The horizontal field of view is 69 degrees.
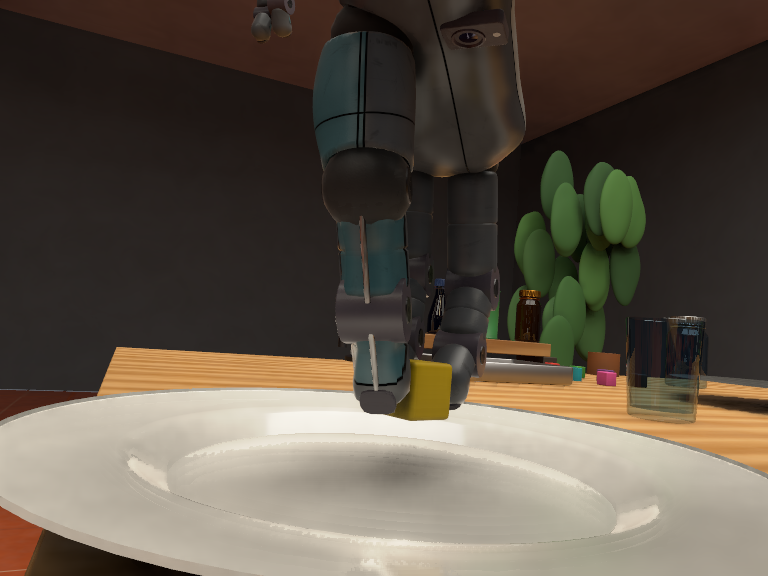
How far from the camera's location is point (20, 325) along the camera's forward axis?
507.1cm

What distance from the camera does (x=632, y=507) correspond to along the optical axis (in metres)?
0.180

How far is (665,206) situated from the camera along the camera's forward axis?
5278 millimetres

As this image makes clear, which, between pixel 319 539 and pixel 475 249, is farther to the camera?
pixel 475 249

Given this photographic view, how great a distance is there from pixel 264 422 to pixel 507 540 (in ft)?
0.487

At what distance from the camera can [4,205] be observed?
505.4 cm

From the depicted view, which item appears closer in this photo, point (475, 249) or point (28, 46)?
point (475, 249)

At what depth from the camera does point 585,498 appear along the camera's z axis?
0.661ft

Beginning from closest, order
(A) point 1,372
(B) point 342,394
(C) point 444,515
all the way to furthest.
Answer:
(C) point 444,515 < (B) point 342,394 < (A) point 1,372

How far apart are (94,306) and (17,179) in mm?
1329

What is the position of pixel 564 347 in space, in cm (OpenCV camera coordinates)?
(74.6, 24.6, 230.3)

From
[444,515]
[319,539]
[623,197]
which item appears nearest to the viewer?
[319,539]

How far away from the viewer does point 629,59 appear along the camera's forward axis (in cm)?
504.5

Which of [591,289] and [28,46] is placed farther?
[28,46]

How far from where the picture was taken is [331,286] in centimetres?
631.4

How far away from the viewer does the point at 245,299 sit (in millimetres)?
5913

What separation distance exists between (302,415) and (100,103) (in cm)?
608.4

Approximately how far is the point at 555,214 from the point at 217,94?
4.657 m

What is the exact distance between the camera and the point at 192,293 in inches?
224.20

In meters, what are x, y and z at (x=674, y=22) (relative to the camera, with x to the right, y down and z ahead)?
(2.307, -2.109, 4.426)

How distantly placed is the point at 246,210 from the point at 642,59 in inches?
161.42

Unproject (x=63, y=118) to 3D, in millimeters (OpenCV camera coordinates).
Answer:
(-3032, -1604, 5273)

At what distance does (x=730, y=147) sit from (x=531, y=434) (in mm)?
5474
